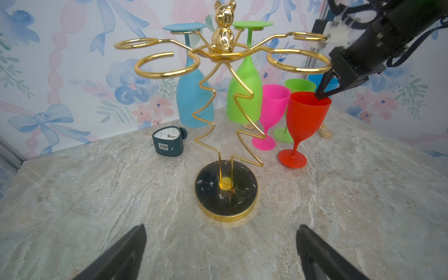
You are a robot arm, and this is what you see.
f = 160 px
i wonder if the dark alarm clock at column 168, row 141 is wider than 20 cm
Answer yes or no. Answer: No.
